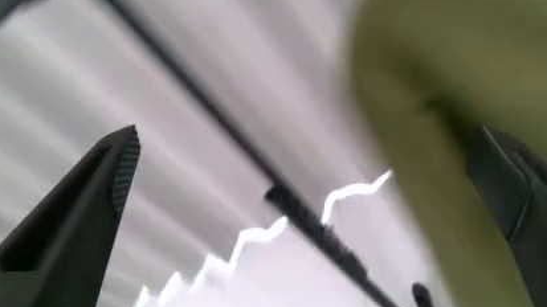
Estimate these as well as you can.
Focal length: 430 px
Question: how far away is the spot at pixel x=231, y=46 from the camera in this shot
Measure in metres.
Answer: 1.102

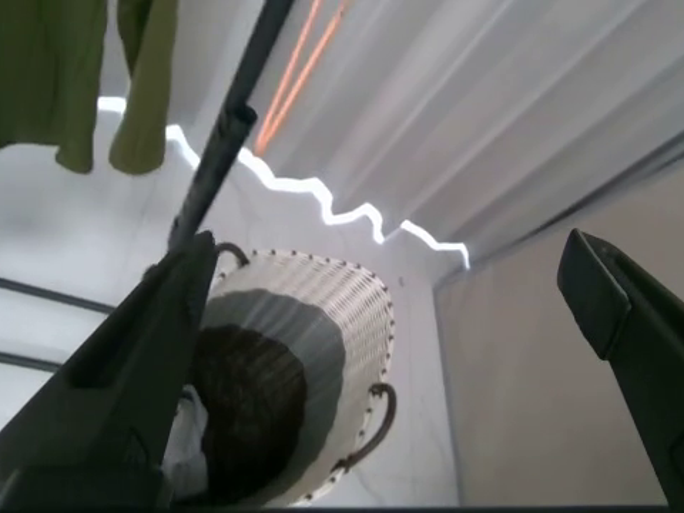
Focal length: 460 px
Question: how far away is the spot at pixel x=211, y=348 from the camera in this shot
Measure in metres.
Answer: 1.015

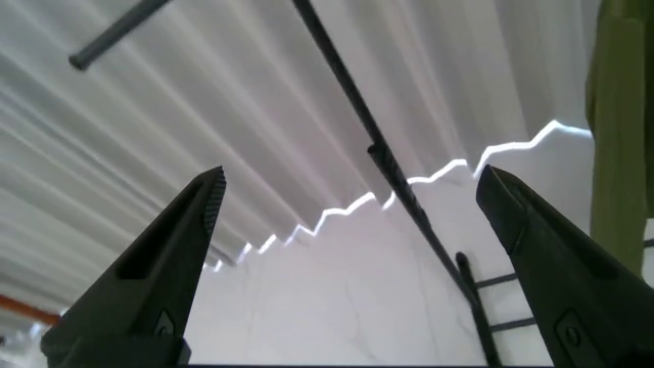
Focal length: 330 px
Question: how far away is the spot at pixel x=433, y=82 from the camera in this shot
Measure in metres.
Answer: 1.159

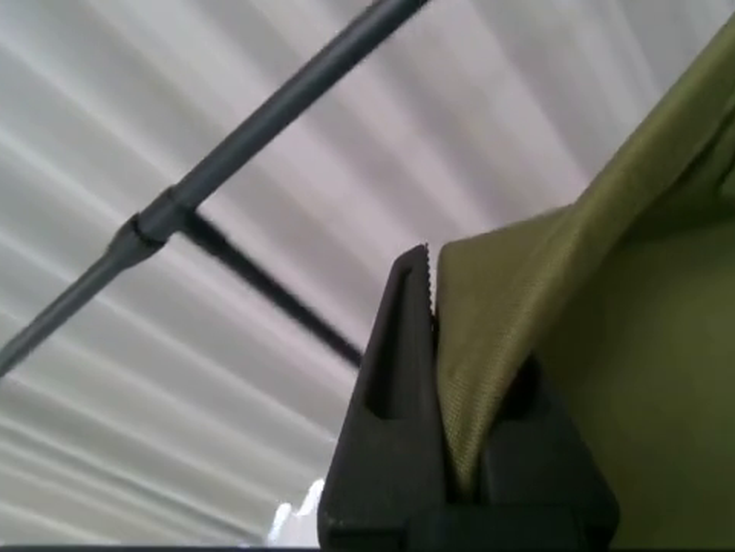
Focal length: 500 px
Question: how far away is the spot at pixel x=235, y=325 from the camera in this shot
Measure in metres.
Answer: 1.248

